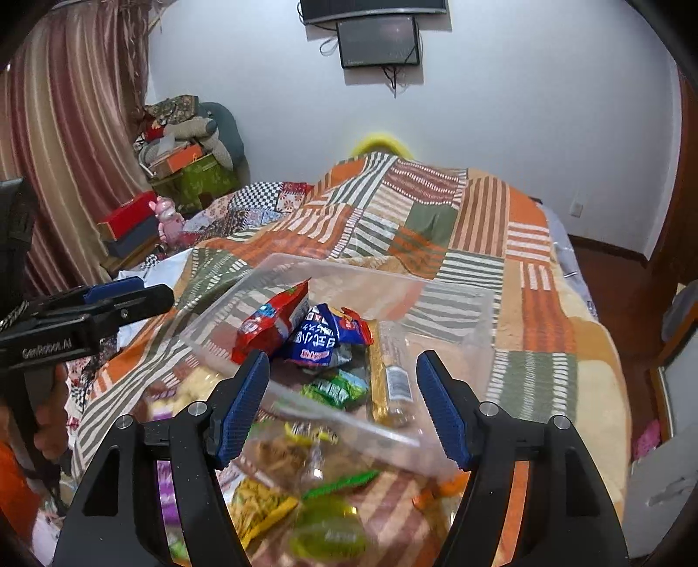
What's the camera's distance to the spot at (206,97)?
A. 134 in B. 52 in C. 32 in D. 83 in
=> B
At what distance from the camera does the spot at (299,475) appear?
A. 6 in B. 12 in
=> A
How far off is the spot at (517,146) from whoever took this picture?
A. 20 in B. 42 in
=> B
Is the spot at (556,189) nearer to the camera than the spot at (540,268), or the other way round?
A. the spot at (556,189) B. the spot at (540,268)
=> B
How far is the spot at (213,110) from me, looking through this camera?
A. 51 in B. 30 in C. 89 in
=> A
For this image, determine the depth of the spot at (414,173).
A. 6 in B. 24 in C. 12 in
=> B
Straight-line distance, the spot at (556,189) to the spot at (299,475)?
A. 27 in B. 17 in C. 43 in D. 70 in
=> D
